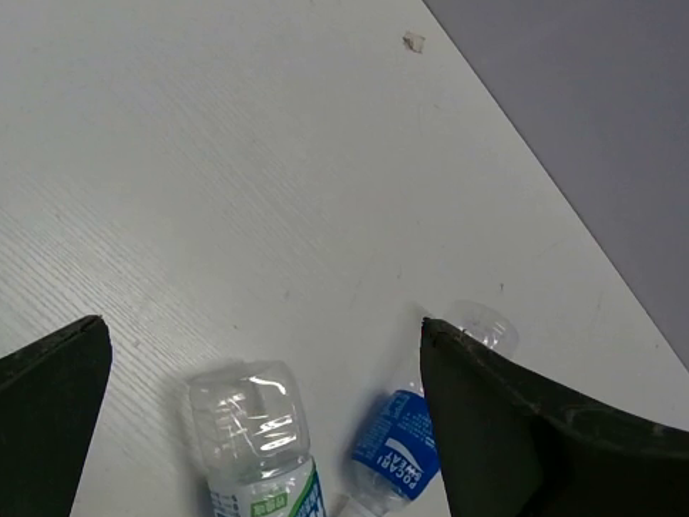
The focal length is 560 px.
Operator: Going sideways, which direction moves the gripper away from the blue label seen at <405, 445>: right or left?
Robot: left
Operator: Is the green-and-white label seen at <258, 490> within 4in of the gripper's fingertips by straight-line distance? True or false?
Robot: False.
